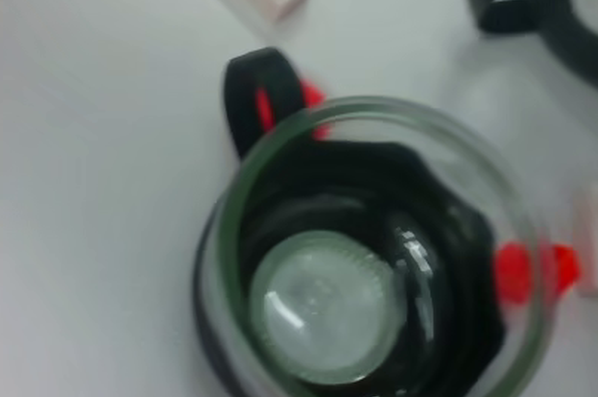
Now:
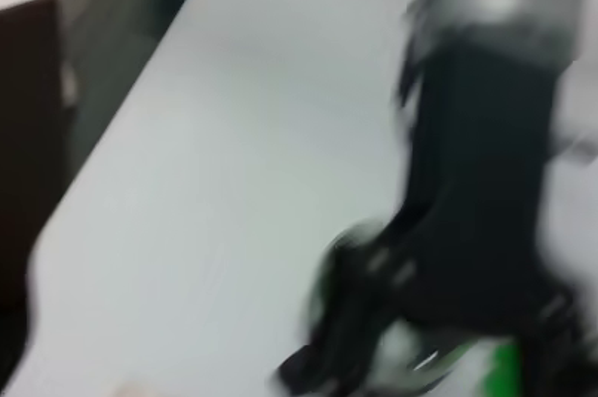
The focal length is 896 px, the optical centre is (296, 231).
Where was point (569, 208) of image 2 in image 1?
out of view
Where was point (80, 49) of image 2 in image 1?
out of view
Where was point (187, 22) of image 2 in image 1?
out of view
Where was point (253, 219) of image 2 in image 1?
out of view
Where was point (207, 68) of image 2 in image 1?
out of view
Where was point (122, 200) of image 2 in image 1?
out of view
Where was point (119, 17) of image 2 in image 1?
out of view
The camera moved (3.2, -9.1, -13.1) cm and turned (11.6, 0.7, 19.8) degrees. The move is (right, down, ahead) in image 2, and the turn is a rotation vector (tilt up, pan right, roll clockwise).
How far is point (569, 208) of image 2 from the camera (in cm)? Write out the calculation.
Same point in image 1: out of view, so can't triangulate
Depth by eye ≈ 47.8 cm
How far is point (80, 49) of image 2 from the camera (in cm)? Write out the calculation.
Same point in image 1: out of view, so can't triangulate
Depth by eye ≈ 140.5 cm
